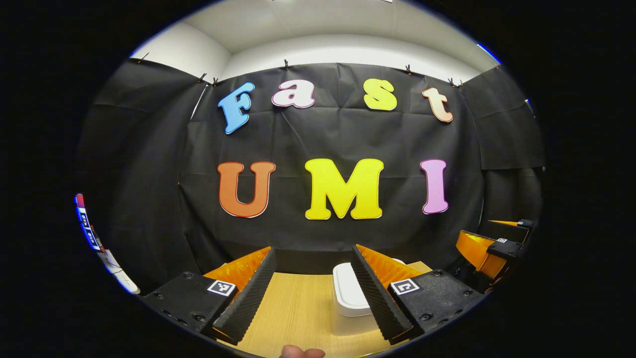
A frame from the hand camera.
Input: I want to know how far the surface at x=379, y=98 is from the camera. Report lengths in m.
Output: 0.672 metres
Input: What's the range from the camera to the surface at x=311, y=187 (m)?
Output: 0.645 metres
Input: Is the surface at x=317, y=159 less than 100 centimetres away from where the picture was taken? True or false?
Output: True
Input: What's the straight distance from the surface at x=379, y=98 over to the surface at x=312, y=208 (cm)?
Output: 70.0 centimetres
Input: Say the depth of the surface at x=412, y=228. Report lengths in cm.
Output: 62.1 centimetres
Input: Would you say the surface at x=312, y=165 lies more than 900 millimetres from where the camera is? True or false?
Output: False
